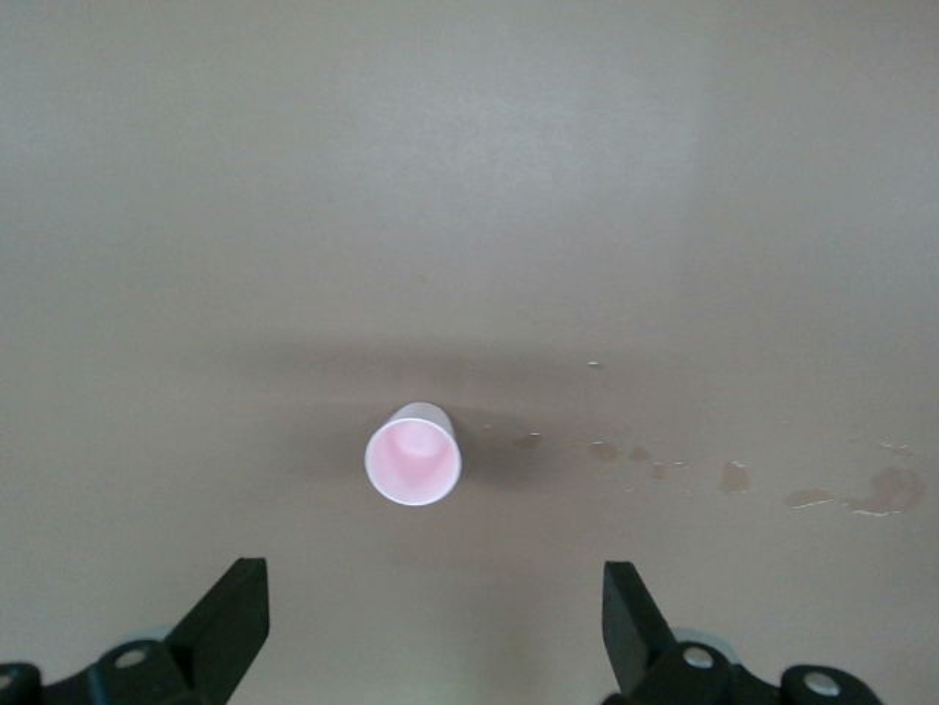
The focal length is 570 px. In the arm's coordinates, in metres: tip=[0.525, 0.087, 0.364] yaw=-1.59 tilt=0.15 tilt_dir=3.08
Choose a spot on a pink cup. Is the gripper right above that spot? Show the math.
Pink cup: pixel (413, 454)
Going straight down, the gripper lands at: (464, 329)
Error right in the picture ≈ -0.052 m
Error up in the picture ≈ -0.118 m
Picture right, in the arm's axes = (cos(yaw), sin(yaw)) = (cos(-1.59), sin(-1.59)) = (-0.019, -1.000)
Picture up, in the arm's axes = (-sin(yaw), cos(yaw)) = (1.000, -0.019)
Move = error right × picture right + error up × picture up = -0.052 × (-0.019, -1.000) + (-0.118) × (1.000, -0.019) = (-0.117, 0.054) m
Target = tip + move = (0.525, 0.087) + (-0.117, 0.054) = (0.408, 0.141) m
Distance to move = √((-0.117)² + 0.054²) = 0.129 m
Lined up (within 0.02 m)? 0.129 ≥ 0.02, so no
